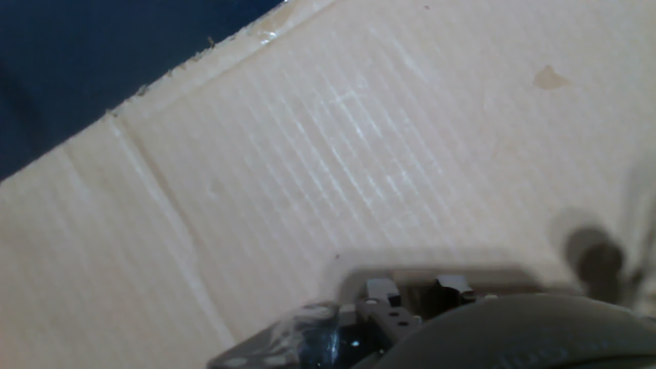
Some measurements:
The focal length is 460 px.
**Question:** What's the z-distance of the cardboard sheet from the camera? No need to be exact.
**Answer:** Roughly 23 cm.

